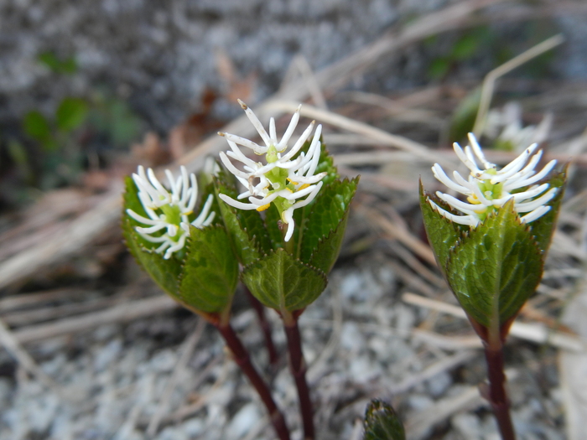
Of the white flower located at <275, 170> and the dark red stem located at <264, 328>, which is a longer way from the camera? the dark red stem
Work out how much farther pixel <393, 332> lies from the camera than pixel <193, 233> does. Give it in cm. 7.8 centimetres
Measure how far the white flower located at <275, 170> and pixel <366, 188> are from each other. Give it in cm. 13.7 centimetres
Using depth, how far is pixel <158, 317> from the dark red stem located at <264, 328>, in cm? 5.6 centimetres
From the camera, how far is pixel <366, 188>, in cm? 27.1 centimetres
